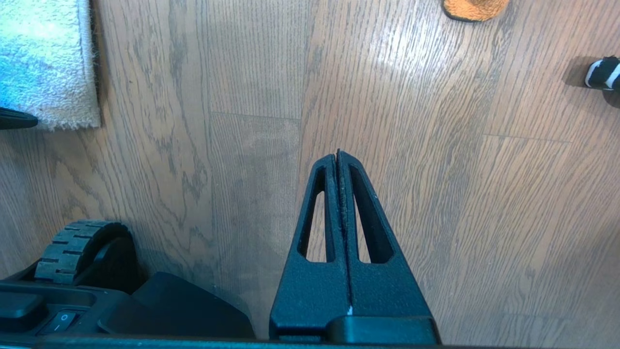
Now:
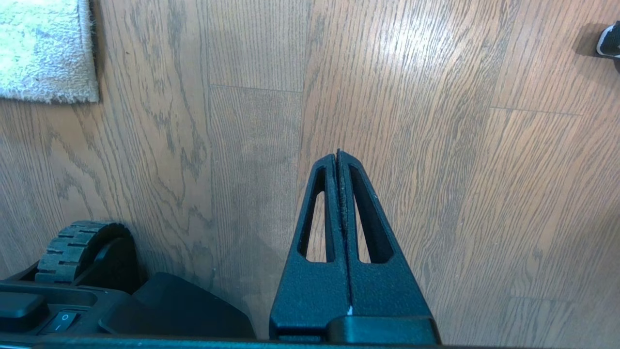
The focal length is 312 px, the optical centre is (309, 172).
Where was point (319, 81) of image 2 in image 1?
[317, 109]
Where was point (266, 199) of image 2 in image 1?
[265, 221]
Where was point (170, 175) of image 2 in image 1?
[172, 197]
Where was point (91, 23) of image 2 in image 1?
[93, 55]
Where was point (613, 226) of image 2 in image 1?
[604, 247]
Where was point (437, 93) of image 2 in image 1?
[432, 121]
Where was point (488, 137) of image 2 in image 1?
[481, 162]
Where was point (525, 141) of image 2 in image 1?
[517, 166]
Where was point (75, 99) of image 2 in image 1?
[78, 125]
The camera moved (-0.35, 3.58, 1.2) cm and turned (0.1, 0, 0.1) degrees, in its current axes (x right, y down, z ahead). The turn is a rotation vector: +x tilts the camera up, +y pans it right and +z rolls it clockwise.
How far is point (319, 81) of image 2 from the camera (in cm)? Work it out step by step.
Match in image 1: (317, 109)
Lens distortion: small
Corrected for the turn = (317, 109) rotated by (-0.1, 0, -0.1) degrees = (317, 110)
Shift in y = 110 - 81 = 29 px
Pixels from centre = 110 - 172 = -62 px
Depth = (focal length * move down - pixels from centre * move ahead) / shift = (312 * 3.58 - (-62) * 1.2) / 29 = (1116.96 - (-74.4)) / 29 = 1191.36 / 29 = 41.1 cm
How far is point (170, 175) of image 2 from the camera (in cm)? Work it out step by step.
Match in image 1: (172, 197)
Lens distortion: small
Corrected for the turn = (172, 197) rotated by (-0.1, 0, -0.1) degrees = (172, 198)
Shift in y = 198 - 175 = 23 px
Pixels from centre = 198 - 172 = 26 px
Depth = (focal length * move down - pixels from centre * move ahead) / shift = (312 * 3.58 - 26 * 1.2) / 23 = (1116.96 - 31.2) / 23 = 1085.76 / 23 = 47.2 cm
